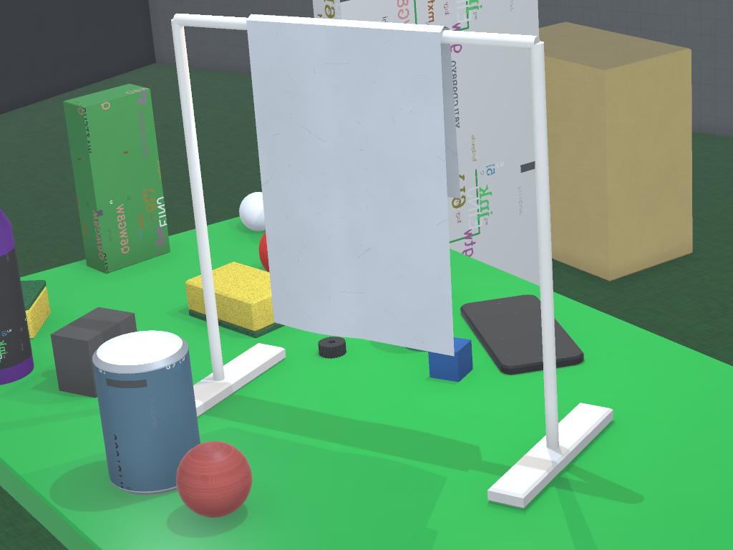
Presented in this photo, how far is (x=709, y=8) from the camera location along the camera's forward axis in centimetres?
468.9

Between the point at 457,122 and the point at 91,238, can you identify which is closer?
the point at 91,238

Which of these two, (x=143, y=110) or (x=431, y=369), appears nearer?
(x=431, y=369)

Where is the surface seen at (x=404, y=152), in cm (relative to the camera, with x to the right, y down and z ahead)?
(2.9, -9.2, 126.0)

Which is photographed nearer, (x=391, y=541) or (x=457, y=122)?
(x=391, y=541)

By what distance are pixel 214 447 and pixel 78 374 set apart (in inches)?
10.92

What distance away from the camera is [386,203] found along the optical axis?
4.213ft

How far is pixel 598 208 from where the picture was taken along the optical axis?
3777 millimetres

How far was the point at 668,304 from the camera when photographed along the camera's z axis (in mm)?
3664

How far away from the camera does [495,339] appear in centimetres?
150.3

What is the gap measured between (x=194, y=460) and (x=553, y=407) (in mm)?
276

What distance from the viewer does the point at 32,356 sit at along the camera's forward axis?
1.543 metres

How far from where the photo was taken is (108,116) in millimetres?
1718

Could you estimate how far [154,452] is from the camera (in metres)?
1.277

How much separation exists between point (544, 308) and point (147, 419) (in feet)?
1.020

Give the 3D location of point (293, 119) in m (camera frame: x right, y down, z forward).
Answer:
(-0.057, -0.122, 1.305)

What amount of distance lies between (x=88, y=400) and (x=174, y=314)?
0.197m
